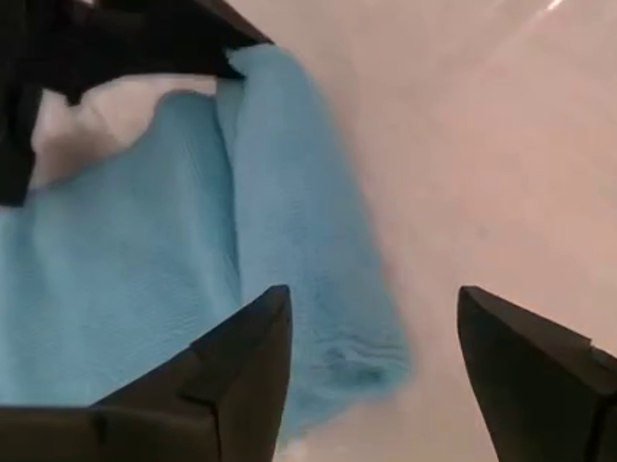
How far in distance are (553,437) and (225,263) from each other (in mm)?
144

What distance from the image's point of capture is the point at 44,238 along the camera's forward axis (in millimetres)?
225

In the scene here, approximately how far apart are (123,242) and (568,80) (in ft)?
0.652

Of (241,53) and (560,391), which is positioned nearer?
(560,391)

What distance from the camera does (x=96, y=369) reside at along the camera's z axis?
0.196 meters

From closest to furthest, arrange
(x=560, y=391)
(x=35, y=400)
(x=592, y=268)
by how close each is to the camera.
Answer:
(x=560, y=391) → (x=592, y=268) → (x=35, y=400)

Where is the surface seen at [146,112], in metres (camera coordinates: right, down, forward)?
(-0.079, -0.058, 0.236)

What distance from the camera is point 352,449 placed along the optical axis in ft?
0.516

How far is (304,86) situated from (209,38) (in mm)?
43

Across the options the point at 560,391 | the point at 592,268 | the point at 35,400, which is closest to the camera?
the point at 560,391

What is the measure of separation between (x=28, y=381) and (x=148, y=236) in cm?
7.7

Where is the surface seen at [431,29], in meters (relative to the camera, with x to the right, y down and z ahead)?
(0.055, -0.090, 0.208)

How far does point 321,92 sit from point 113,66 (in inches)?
3.36

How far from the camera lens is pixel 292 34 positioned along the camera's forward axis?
8.98 inches

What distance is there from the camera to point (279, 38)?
0.230 m

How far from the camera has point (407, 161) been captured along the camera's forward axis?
189 mm

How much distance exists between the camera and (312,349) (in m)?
0.161

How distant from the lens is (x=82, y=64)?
0.593 ft

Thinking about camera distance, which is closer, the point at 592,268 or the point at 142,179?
the point at 592,268

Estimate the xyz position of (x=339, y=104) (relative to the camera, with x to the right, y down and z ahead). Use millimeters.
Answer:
(14, -56, 207)

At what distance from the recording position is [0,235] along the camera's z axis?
22.9 centimetres

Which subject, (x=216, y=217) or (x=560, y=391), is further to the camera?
(x=216, y=217)

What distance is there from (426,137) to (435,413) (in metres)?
0.105
